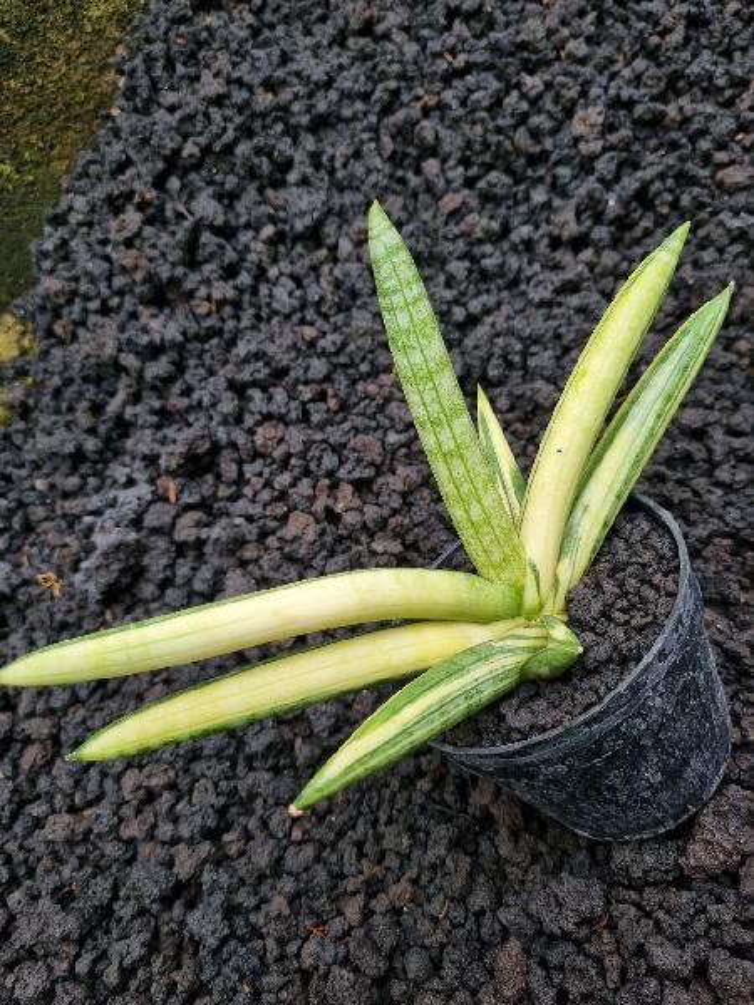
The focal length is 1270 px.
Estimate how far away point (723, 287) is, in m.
0.63
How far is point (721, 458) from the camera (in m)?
0.60
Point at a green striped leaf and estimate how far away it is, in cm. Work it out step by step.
Pixel: (287, 684)
Opposite edges: (69, 757), (518, 620)
Size in pixels = sqrt((518 - 69)^2 + (757 - 620)^2) = 469 px
True size ≈ 16.7 cm
Depth = focal length * true size / size in pixels = 1270 * 16.7 / 469 = 45.2 cm
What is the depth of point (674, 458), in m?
0.61
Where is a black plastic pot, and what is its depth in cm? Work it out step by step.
Pixel: (629, 734)
Opposite edges: (558, 818), (706, 633)
Size in pixels = sqrt((706 - 558)^2 + (818 - 633)^2) = 237 px
True size ≈ 8.8 cm
Depth = focal length * true size / size in pixels = 1270 * 8.8 / 237 = 47.2 cm
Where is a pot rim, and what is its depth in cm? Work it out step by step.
Pixel: (617, 690)
Opposite edges: (516, 757), (684, 540)
Size in pixels = sqrt((684 - 516)^2 + (757 - 540)^2) = 274 px
True size ≈ 9.7 cm
Depth = focal length * true size / size in pixels = 1270 * 9.7 / 274 = 45.0 cm
